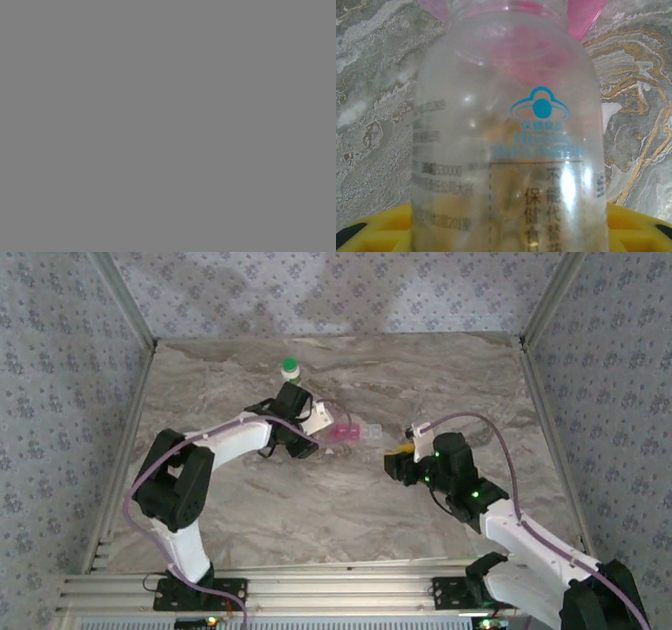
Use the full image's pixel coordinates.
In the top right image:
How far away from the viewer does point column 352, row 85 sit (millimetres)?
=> 158 millimetres from the camera.
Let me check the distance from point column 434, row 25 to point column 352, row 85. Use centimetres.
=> 8 centimetres
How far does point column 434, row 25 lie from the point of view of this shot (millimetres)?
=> It's roughly 142 millimetres from the lens.
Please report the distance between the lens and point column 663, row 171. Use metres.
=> About 0.11 metres.
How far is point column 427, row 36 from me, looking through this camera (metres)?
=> Looks like 0.14 metres.
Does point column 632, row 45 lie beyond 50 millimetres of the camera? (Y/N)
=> Y.
